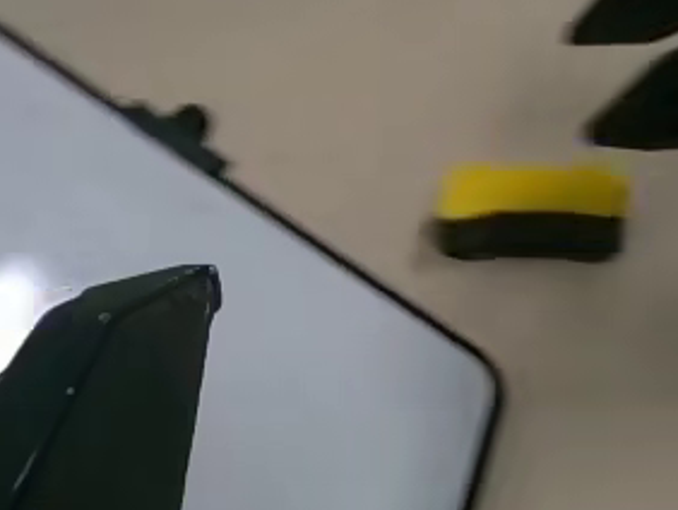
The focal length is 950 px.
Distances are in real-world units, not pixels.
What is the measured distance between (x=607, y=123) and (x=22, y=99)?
0.169 meters

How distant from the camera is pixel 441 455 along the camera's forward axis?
0.934ft

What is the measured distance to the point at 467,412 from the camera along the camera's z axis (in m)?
0.300

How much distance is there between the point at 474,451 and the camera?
295 millimetres

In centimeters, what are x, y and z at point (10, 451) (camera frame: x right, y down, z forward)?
(-2.1, 1.3, 6.5)

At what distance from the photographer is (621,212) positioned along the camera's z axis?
0.350 metres

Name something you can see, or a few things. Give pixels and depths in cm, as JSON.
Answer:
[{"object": "eraser", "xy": [530, 212], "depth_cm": 35.9}]

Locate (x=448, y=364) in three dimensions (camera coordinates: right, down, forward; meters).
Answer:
(0.036, 0.035, 0.305)

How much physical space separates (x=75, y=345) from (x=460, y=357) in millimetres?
244

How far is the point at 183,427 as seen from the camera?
9.5cm

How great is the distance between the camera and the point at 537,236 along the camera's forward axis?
0.363 m

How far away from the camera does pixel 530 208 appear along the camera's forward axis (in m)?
0.359

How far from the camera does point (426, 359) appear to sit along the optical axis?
0.987 ft
